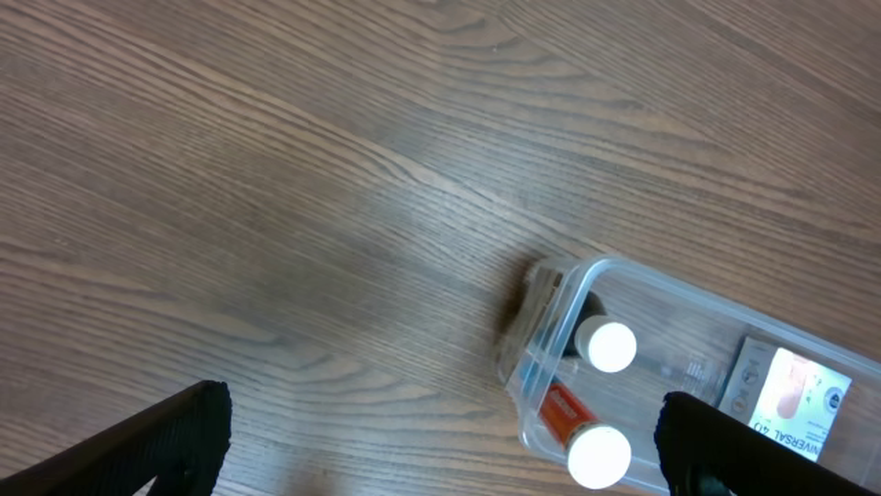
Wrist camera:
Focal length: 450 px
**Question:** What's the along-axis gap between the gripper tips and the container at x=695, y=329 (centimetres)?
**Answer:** Approximately 25.2 cm.

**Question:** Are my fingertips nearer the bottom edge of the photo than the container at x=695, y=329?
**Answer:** Yes.

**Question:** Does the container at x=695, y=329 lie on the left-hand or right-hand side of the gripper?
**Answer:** Right.

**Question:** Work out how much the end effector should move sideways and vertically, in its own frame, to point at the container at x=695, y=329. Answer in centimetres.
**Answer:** 22.4 cm to the right, then 16.5 cm down.

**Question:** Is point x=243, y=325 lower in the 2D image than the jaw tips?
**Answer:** No.

